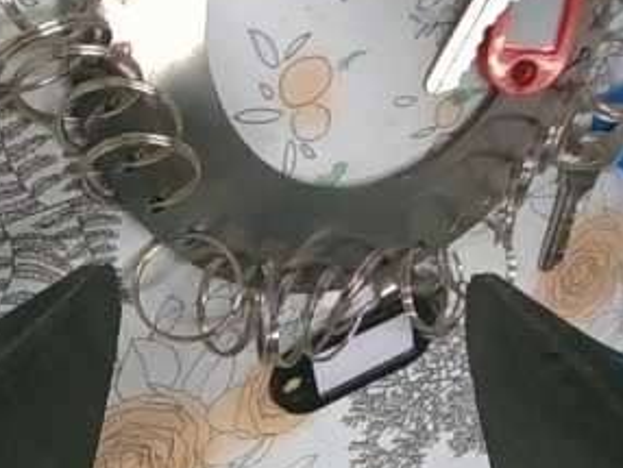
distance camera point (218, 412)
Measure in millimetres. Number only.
211
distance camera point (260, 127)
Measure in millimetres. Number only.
180
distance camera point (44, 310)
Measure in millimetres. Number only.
119
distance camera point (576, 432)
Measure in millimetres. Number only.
93
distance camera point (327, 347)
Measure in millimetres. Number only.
219
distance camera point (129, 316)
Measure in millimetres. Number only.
185
